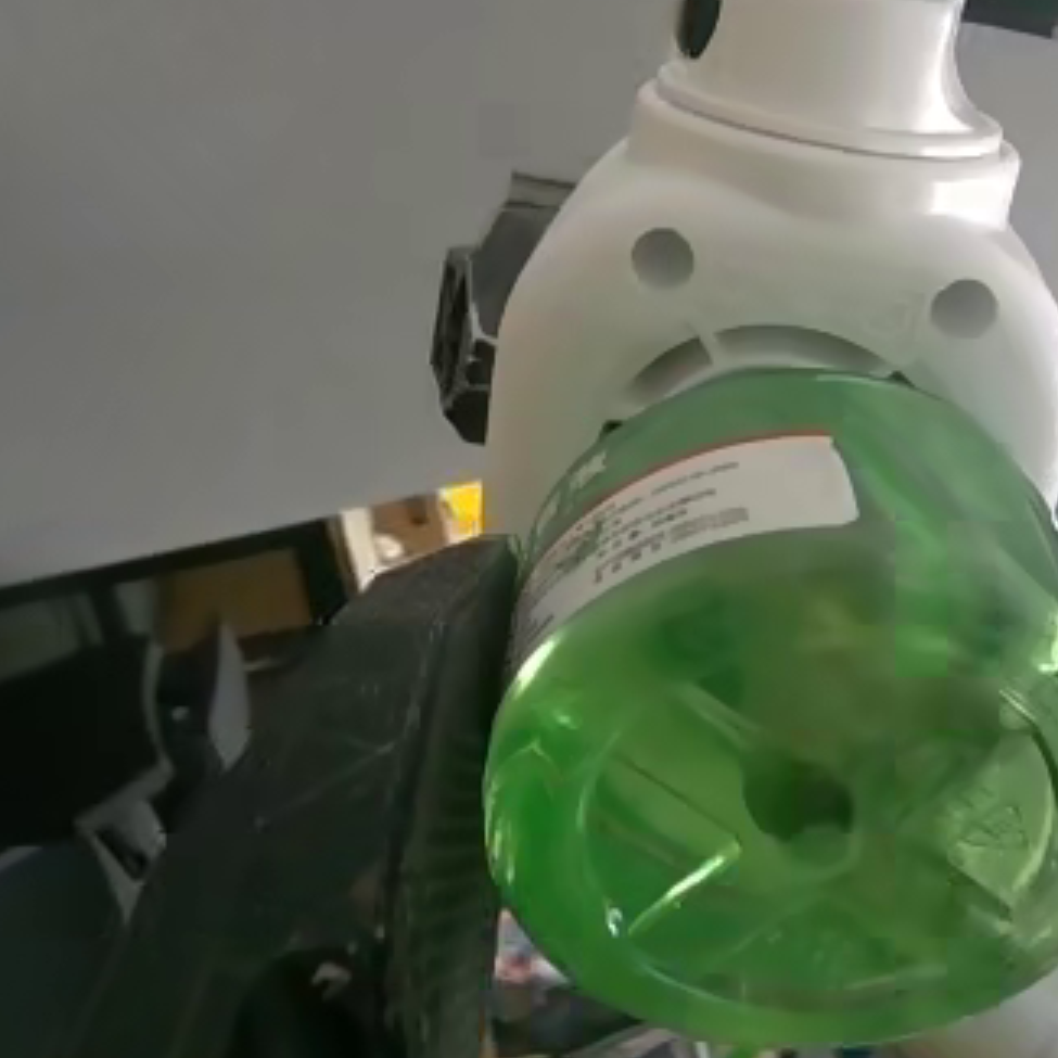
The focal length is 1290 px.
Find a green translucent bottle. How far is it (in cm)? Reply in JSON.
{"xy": [792, 779], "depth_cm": 7.9}
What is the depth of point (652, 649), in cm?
7.5
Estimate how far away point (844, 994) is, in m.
0.084
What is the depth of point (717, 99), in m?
0.111
